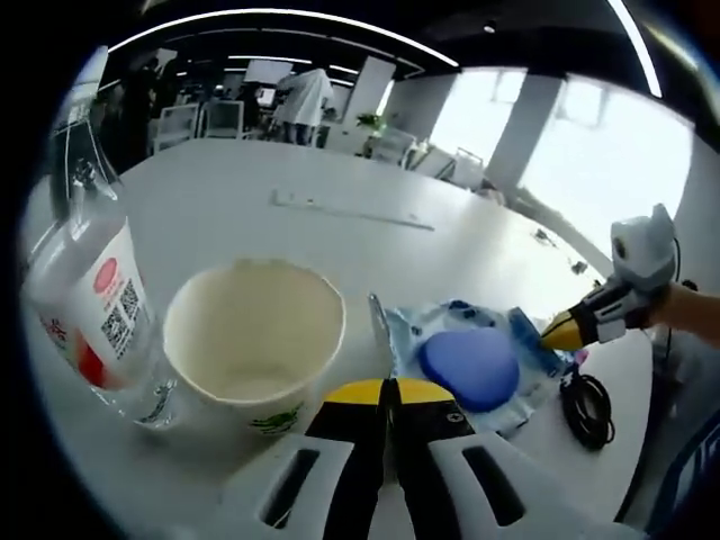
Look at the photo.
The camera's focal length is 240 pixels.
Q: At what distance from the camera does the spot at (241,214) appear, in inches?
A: The depth is 10.7 inches.
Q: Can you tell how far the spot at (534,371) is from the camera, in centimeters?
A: Depth: 18.6 centimeters.
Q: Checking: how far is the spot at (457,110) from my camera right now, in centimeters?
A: Maybe 315.3 centimeters.
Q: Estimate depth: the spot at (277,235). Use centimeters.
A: Depth: 26.0 centimeters.
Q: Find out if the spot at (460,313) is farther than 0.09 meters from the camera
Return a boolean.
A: true
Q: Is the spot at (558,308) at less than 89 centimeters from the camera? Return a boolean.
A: true
